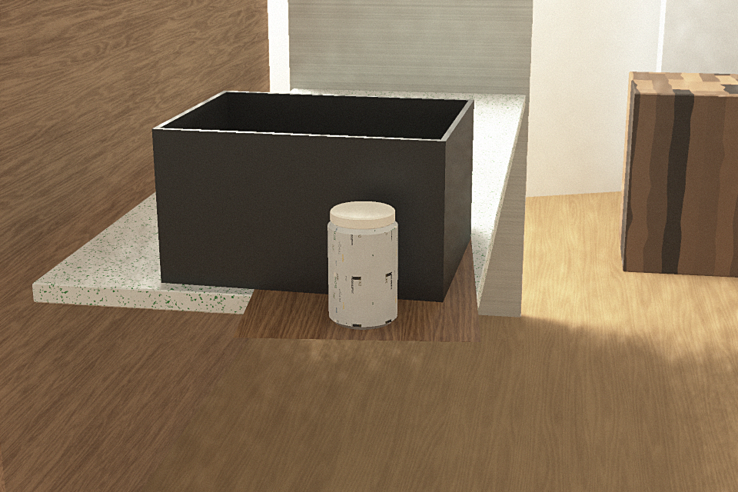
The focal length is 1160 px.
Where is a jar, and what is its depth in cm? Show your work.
Position in the image: (363, 264)
Opposite edges: (362, 201), (362, 329)
Size in pixels = 329 - 201 = 128 px
Real size: about 16.1 cm
Depth = focal length * real size / size in pixels = 1160 * 16.1 / 128 = 145.9 cm
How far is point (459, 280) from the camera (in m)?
1.64
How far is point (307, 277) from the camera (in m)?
1.59
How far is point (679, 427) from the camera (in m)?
2.58
